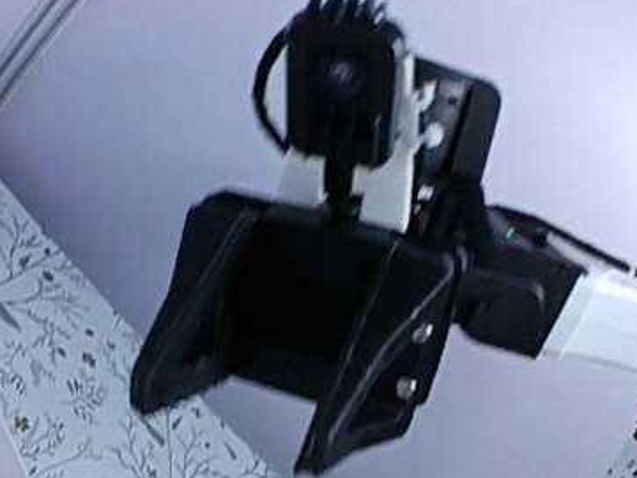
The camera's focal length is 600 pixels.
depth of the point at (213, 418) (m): 0.619
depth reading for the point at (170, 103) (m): 0.644
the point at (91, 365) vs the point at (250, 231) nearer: point at (250, 231)
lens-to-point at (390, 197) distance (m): 0.229
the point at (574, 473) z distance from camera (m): 0.651
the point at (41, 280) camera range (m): 0.555
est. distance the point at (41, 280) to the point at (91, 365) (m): 0.105
